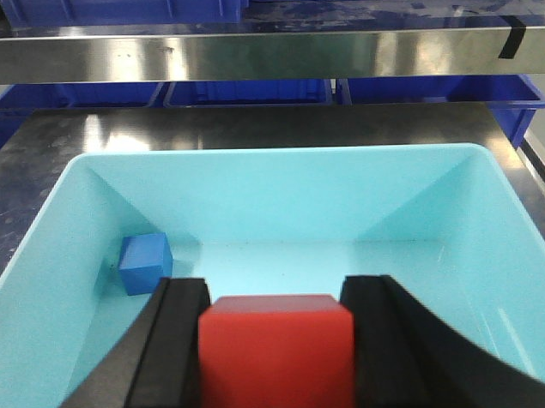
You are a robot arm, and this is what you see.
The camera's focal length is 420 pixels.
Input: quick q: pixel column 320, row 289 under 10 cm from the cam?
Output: Nope.
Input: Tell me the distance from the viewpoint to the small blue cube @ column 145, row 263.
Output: About 33.2 cm.
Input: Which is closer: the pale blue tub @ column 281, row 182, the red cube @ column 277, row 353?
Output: The red cube.
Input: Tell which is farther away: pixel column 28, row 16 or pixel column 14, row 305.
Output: Pixel column 28, row 16.
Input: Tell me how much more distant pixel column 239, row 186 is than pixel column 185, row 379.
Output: About 27.3 cm.
